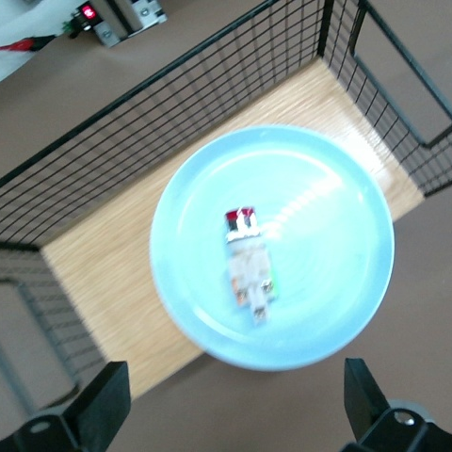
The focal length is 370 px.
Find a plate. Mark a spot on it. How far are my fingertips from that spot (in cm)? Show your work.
Where the fingertips would meet: at (239, 368), depth: about 16.4 cm
Plate: at (320, 207), depth: about 29.4 cm
Ahead = object depth - fingertip depth = 29.4 - 16.4 = 13.0 cm
Right of the fingertips: about 5.7 cm
Down from the fingertips: about -8.0 cm
Total distance = sqrt(ahead^2 + right^2 + down^2) = sqrt(13.0^2 + 5.7^2 + (-8.0)^2) = 16.3 cm
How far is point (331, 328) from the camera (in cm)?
27.8
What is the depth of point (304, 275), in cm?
28.9
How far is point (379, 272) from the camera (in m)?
0.278
